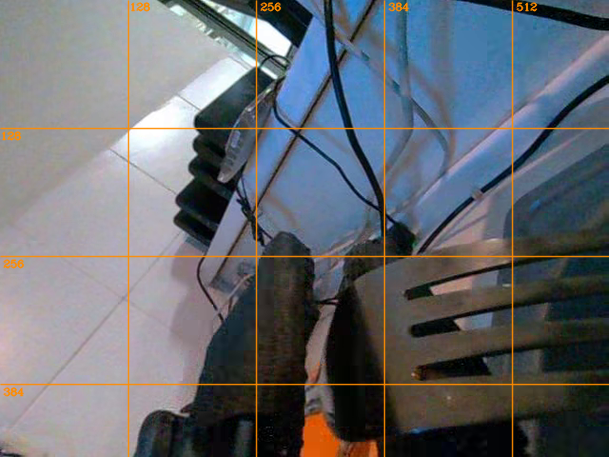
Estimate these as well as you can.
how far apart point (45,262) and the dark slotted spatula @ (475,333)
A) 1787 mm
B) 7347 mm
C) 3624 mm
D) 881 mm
D)
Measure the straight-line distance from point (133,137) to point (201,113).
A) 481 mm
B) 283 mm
A)
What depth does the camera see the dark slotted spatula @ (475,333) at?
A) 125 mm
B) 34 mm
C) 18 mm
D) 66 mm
D)
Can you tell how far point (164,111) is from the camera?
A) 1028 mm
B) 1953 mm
A)
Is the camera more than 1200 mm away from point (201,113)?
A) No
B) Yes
A)
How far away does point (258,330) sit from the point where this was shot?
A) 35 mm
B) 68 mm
B)
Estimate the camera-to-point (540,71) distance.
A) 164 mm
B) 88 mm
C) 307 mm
C)
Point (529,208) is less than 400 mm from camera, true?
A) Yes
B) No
A)
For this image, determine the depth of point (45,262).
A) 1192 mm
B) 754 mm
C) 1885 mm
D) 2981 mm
B)
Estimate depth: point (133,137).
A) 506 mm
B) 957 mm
B)
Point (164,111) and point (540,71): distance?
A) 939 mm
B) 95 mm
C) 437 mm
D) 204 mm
A)
